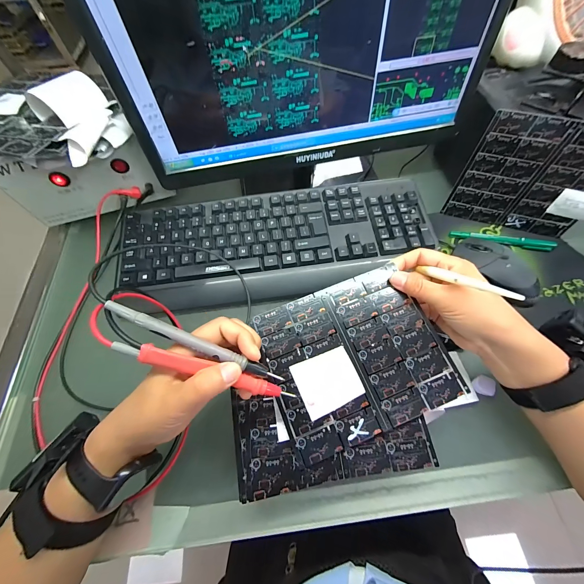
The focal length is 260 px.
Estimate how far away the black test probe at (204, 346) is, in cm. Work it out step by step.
Edges: (104, 304), (282, 381)
Physical size across the line of sight: about 15.0 cm
Size in the image = sqrt((282 - 104)^2 + (381 - 304)^2) = 194 px
Distance from the camera = focal length * physical size / size in the image = 260 * 15.0 / 194 = 20.1 cm
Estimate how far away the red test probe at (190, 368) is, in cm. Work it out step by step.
Edges: (111, 343), (295, 396)
Physical size across the line of sight: about 14.9 cm
Size in the image = sqrt((295 - 111)^2 + (396 - 343)^2) = 191 px
Distance from the camera = focal length * physical size / size in the image = 260 * 14.9 / 191 = 20.3 cm
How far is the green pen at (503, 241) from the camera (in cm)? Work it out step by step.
Edges: (449, 233), (555, 247)
Physical size across the line of sight: about 15.6 cm
Size in the image = sqrt((555 - 449)^2 + (247 - 233)^2) = 107 px
Distance from the camera = focal length * physical size / size in the image = 260 * 15.6 / 107 = 37.9 cm
